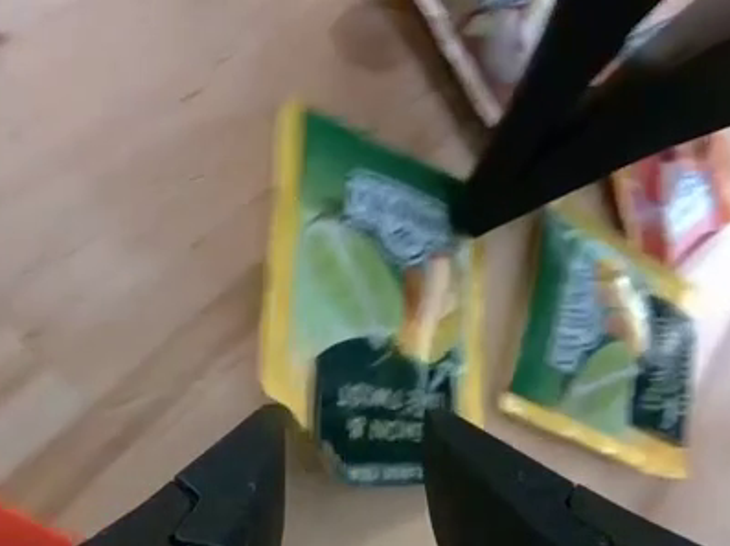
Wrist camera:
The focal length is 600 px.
| wrist-cam gripper alignment to the yellow-green packet @ <370, 304> (inches; count right and up as positive) | (+0.1, +0.7) |
| the yellow-green packet @ <370, 304> distance along gripper axis (inches) | 1.2 |
